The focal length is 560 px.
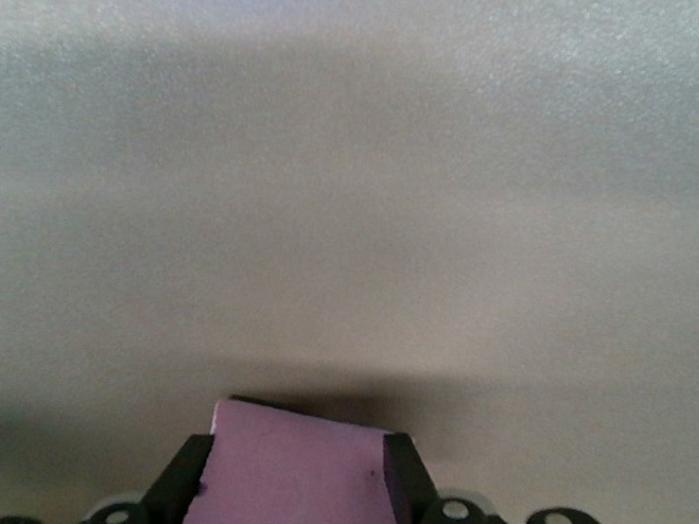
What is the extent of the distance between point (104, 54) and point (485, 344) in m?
0.128

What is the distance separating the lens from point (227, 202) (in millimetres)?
150

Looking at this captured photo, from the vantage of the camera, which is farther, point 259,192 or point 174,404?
point 174,404

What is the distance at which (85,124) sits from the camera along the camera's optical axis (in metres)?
0.144

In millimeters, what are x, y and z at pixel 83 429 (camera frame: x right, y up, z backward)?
(-85, -54, -177)

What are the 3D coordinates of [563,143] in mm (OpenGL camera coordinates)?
(53, 30, -140)

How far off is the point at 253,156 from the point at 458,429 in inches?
3.94

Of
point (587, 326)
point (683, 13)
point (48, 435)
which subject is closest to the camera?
point (683, 13)

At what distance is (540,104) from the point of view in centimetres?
13.7

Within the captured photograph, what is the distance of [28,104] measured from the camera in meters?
0.143

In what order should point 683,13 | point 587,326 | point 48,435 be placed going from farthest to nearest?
1. point 48,435
2. point 587,326
3. point 683,13

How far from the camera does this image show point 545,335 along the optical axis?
0.158 metres

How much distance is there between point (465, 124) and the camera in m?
0.139

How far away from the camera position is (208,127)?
14.3 cm

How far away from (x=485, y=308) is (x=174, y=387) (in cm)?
9.6

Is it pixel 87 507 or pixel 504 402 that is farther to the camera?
pixel 87 507

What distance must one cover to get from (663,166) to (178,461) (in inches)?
5.63

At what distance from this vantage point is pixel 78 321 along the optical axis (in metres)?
0.164

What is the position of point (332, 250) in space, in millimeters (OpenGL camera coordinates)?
(-5, 3, -152)

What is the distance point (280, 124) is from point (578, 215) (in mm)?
80

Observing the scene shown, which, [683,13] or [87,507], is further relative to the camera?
[87,507]

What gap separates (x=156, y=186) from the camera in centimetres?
14.9

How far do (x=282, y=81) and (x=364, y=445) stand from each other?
102 millimetres
